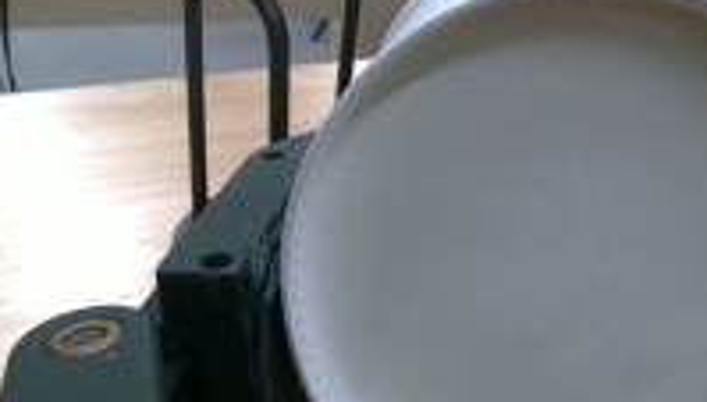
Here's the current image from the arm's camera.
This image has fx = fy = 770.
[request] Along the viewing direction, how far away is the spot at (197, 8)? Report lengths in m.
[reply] 0.290 metres
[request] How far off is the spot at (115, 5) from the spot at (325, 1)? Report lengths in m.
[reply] 0.456 metres
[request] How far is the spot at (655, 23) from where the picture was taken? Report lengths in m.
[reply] 0.071 metres
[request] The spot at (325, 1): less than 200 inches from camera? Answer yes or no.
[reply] Yes
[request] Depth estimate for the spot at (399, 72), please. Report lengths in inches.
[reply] 3.0 inches
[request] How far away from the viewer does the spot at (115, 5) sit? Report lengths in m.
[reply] 1.551 metres
